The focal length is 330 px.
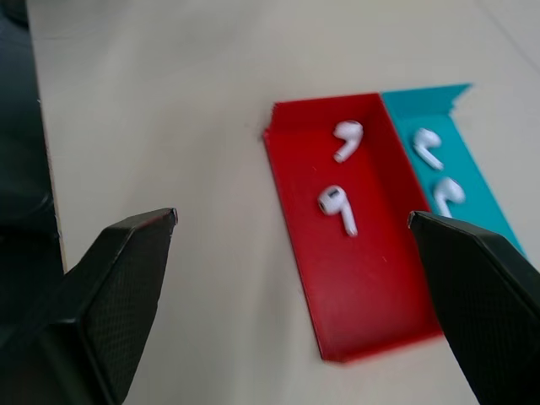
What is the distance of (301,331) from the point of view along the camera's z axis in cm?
21.3

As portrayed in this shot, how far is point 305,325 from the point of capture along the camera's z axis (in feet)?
0.705

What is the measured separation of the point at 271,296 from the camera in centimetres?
21.9

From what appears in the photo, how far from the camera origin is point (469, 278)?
0.071m

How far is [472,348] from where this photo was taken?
2.73 inches

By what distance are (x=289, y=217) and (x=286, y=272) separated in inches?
1.59

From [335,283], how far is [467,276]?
0.532 feet

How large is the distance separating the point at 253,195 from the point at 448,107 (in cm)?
20.5

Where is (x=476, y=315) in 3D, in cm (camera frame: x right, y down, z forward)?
(4.4, 2.4, 6.8)

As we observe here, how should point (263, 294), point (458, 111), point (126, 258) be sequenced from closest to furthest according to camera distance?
point (126, 258) < point (263, 294) < point (458, 111)

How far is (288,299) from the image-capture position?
221 millimetres

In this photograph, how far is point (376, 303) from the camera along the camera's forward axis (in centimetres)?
22.5

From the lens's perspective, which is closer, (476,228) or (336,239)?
(476,228)

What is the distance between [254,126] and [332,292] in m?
0.144

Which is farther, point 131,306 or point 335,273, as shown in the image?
point 335,273

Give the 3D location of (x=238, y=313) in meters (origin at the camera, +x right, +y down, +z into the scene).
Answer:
(-0.018, 0.071, 0.211)

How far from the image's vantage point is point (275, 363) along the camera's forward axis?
20.2 cm
